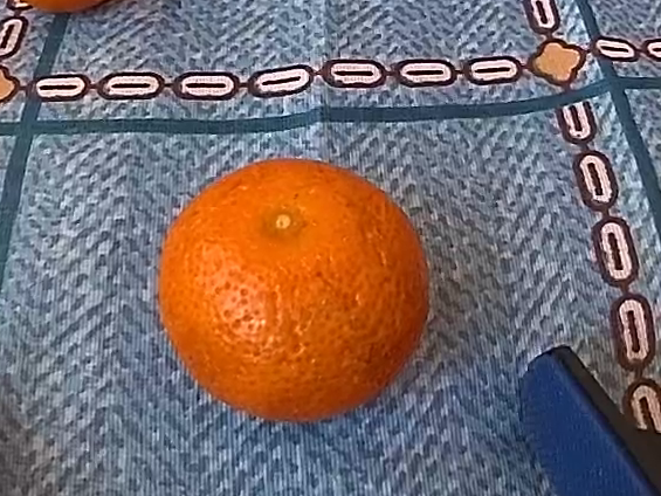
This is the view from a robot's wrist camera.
| the bumpy orange seen at 294,288 physical width (millimetres) | 38 |
| camera depth of the bumpy orange seen at 294,288 (millimetres) | 90 |
